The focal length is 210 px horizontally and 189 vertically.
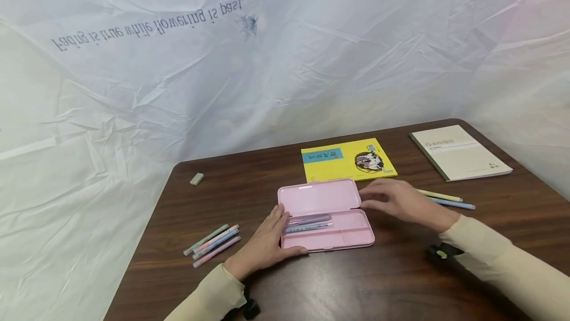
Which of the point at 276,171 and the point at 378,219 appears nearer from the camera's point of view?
the point at 378,219

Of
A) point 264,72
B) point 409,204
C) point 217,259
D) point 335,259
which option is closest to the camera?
point 409,204

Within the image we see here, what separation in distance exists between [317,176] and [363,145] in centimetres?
18.8

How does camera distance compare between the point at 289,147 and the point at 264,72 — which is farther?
the point at 289,147

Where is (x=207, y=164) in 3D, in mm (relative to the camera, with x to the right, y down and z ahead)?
(-275, 20, 739)

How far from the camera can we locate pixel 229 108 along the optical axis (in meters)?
0.609

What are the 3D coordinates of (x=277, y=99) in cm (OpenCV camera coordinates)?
(-1.9, -18.2, 57.1)

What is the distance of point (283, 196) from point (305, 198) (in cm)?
5.9

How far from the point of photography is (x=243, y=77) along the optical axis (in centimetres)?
53.7

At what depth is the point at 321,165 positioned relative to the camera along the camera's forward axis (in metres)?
0.618

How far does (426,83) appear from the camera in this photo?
0.563m

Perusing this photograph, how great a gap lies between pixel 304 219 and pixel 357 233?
4.88 inches

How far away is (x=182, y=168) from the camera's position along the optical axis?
2.429ft

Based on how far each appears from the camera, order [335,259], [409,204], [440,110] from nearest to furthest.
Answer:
[409,204] → [335,259] → [440,110]

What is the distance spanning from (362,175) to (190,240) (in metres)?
0.482

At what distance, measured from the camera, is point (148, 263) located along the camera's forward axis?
0.492 m

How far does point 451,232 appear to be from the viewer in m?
0.323

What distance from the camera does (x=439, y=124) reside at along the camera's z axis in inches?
26.04

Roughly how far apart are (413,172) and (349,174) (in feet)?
0.545

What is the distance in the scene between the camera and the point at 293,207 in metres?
0.517

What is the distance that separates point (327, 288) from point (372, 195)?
0.228m

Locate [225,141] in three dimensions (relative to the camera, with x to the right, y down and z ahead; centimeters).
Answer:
(-19.9, -6.4, 70.0)

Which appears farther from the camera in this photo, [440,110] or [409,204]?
[440,110]
